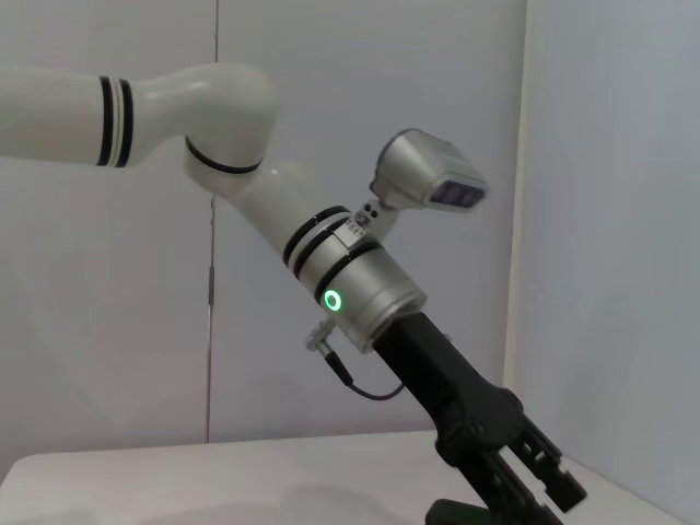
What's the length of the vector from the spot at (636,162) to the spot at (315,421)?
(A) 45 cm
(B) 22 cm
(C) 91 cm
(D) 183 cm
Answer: A
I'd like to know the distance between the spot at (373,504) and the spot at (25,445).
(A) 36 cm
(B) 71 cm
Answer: A
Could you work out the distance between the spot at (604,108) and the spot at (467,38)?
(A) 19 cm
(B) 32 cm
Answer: A
